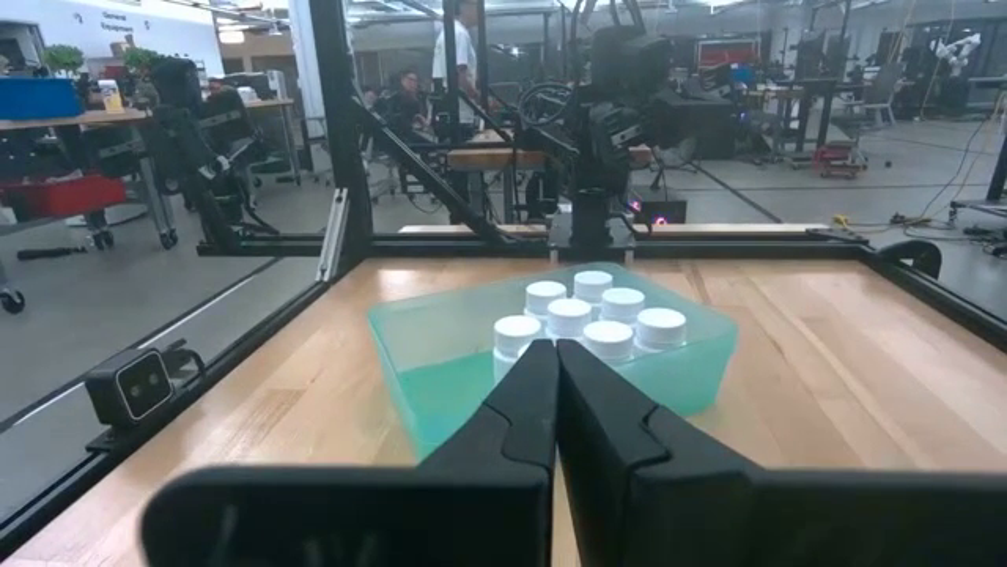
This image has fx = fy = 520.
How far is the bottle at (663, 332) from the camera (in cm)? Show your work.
Real size ≈ 3.5 cm
Edges: (636, 332), (685, 332)
Size in the image = 685 - 636 = 49 px
Depth = focal length × real size / size in the image = 520 × 3.5 / 49 = 37.1 cm
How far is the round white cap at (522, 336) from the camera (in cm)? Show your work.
Real size ≈ 3.3 cm
Edges: (494, 336), (538, 336)
Size in the image = 538 - 494 = 44 px
Depth = focal length × real size / size in the image = 520 × 3.3 / 44 = 39.0 cm
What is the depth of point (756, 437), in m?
0.37
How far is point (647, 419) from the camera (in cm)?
7.1
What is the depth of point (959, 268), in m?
3.04
